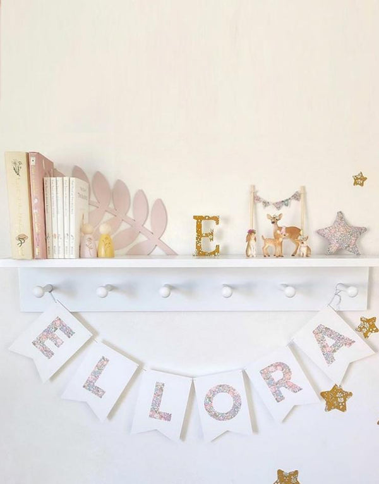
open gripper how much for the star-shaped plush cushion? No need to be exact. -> Approximately 75 mm
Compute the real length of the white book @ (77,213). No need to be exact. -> Approximately 135 mm
